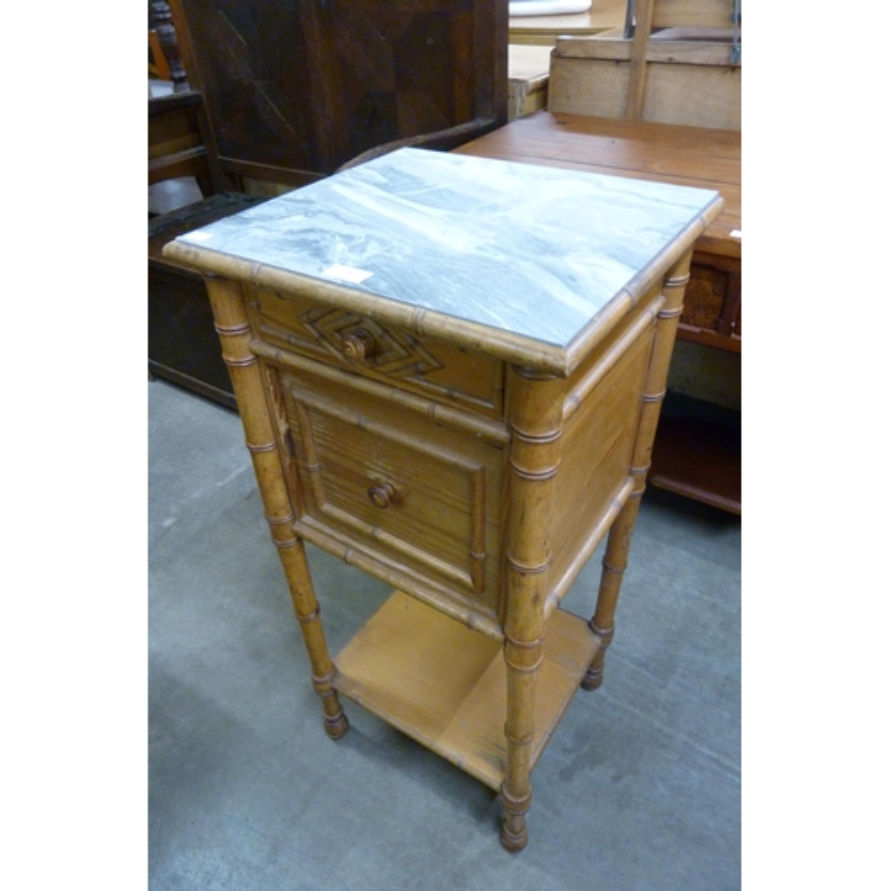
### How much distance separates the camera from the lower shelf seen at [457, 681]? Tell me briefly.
Looks like 1538 millimeters.

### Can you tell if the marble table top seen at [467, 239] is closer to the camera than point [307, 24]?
Yes

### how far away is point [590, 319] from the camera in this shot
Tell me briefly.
Maybe 914 millimeters.

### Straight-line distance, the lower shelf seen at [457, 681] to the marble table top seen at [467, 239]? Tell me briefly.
The distance is about 777 millimeters.

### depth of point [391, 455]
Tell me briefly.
Around 1133 millimeters.

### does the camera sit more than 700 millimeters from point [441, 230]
Yes

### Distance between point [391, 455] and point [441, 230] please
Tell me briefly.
Somewhere around 268 millimeters.

